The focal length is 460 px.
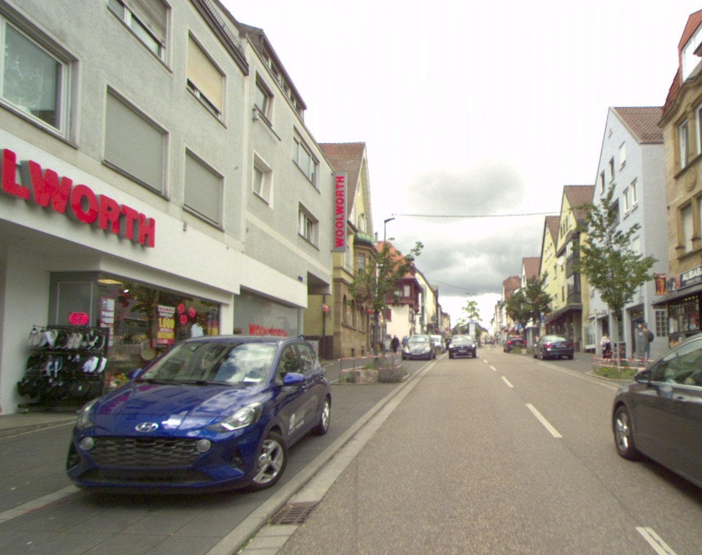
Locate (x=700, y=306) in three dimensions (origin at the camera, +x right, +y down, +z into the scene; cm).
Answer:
(1274, 93, 1458)

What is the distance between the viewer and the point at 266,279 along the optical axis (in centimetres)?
1621

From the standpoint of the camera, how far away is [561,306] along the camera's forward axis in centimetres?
3974

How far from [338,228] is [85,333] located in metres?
15.6

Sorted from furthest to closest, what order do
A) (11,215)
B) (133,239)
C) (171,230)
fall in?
(171,230) → (133,239) → (11,215)

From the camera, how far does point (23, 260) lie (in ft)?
31.6

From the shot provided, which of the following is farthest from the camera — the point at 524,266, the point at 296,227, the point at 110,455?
the point at 524,266

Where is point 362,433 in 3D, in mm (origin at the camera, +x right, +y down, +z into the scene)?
(215, 2584, 7585)

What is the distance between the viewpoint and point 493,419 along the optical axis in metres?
7.77

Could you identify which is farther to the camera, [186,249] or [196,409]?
[186,249]

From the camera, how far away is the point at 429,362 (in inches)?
1010

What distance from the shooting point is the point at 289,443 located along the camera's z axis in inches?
214

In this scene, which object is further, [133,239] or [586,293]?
[586,293]

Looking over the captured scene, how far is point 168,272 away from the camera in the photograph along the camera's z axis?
11.3m

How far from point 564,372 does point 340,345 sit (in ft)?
43.1

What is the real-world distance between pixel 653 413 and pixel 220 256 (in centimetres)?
1156

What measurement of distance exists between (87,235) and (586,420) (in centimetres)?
914

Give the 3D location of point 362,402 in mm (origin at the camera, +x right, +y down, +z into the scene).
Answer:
(317, 2929, 10856)

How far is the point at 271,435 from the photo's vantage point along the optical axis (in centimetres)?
483

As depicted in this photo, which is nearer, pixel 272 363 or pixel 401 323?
pixel 272 363

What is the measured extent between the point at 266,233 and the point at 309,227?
19.7 feet

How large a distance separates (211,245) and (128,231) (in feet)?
10.3

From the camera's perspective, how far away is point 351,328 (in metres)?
28.6
